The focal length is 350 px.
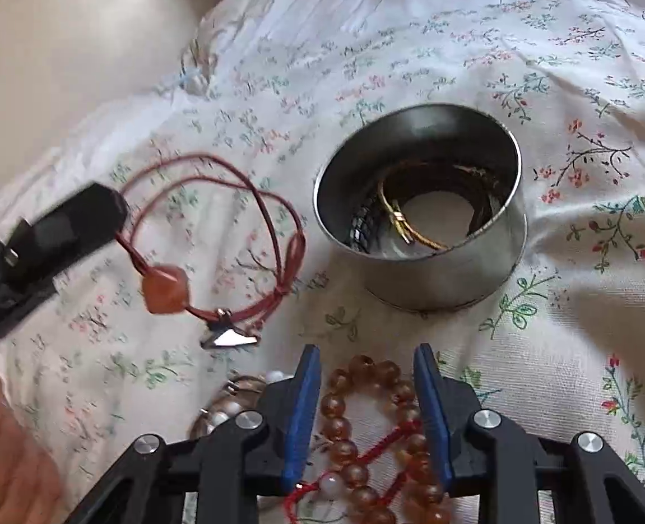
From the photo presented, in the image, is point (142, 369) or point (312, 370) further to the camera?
point (142, 369)

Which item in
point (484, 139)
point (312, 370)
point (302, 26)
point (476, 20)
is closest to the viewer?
point (312, 370)

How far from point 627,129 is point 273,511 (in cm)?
25.6

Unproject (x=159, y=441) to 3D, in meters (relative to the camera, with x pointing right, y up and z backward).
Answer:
(-0.041, -0.042, -0.069)

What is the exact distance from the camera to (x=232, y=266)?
0.227 meters

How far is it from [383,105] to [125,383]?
27.6 cm

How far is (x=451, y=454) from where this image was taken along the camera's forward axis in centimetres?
6.4

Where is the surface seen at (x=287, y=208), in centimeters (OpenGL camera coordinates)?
(-2.4, 3.7, -23.3)

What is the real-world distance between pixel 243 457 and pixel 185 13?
41.59 inches

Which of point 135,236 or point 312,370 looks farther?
point 135,236

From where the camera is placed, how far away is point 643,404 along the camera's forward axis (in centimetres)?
7.5

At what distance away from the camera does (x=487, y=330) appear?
0.436 ft

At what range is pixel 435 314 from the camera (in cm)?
15.3

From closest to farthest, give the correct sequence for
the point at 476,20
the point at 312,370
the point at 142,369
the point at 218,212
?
1. the point at 312,370
2. the point at 142,369
3. the point at 218,212
4. the point at 476,20

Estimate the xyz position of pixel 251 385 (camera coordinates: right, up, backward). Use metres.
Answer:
(-0.037, -0.062, -0.165)

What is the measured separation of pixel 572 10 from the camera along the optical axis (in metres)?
0.223

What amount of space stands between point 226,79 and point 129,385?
0.519 meters

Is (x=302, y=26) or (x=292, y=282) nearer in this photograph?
(x=292, y=282)

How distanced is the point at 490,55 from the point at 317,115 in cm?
16.2

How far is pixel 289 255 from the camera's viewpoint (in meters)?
0.210

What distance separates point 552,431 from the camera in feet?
0.298

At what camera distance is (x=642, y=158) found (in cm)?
10.8

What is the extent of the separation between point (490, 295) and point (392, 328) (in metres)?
0.049
